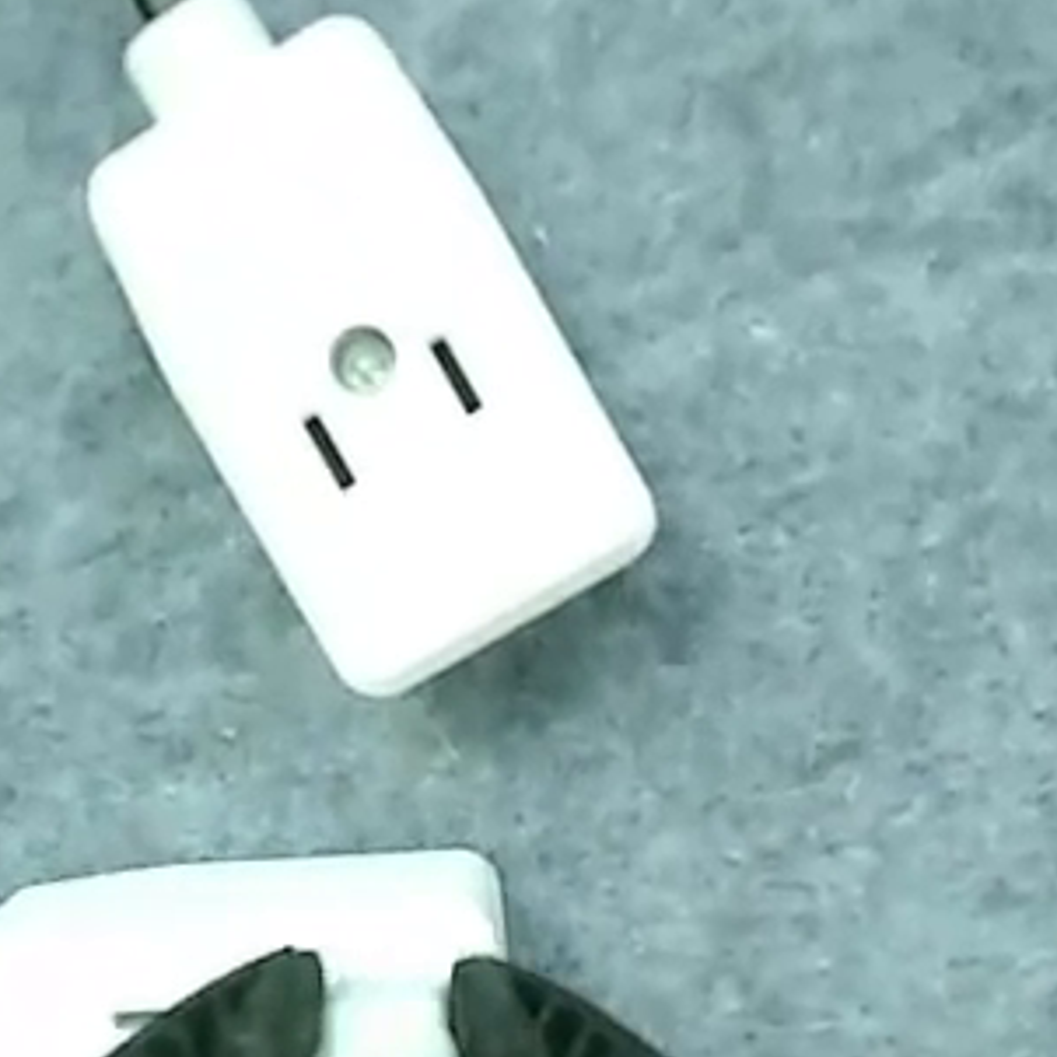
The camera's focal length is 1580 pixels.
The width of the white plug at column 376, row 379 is two centimetres.
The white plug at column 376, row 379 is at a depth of nine centimetres.
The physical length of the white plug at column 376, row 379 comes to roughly four centimetres.
